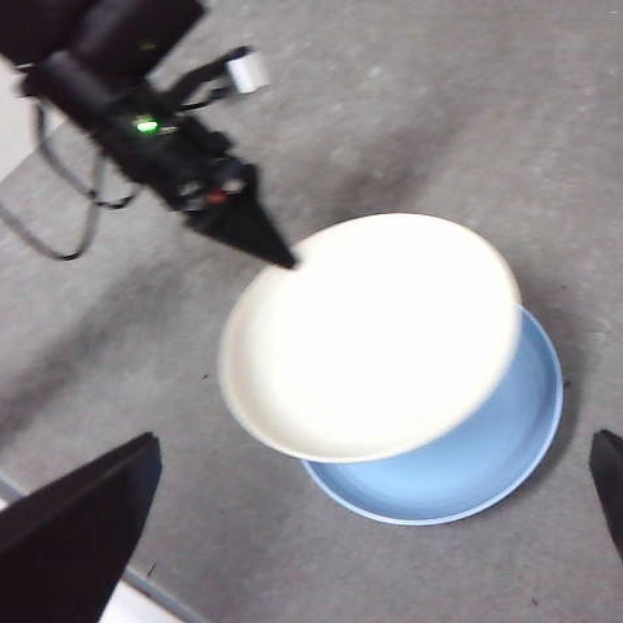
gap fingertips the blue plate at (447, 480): 29.9 centimeters.
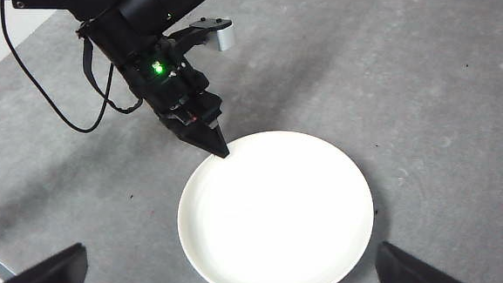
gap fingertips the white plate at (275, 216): 32.3 centimeters.
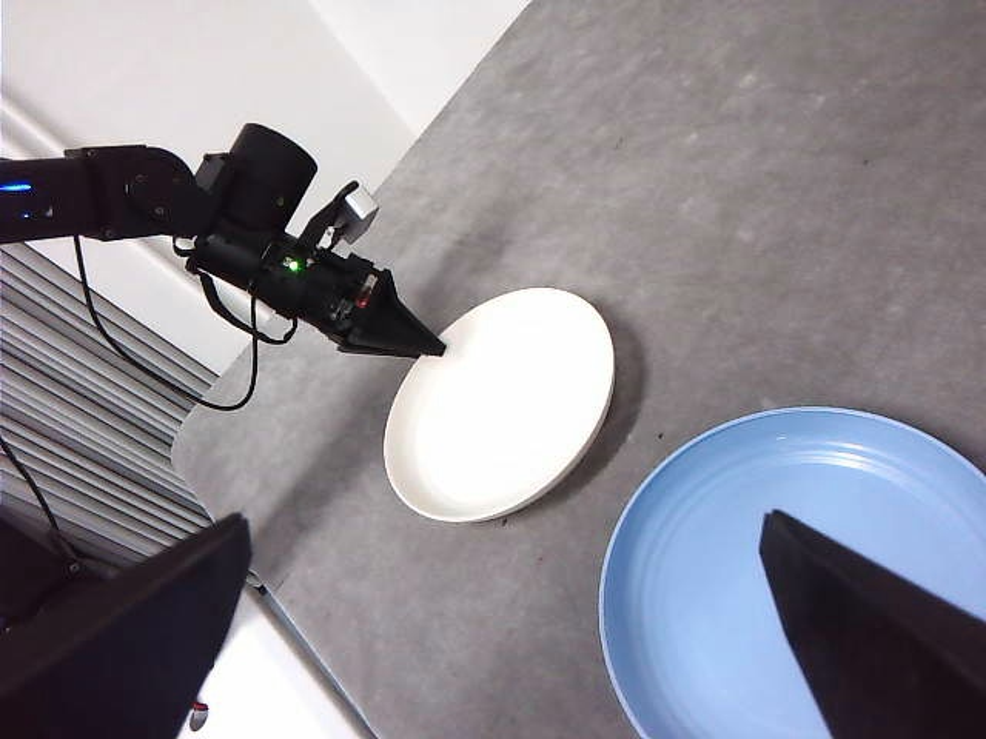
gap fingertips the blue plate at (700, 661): 27.5 centimeters.
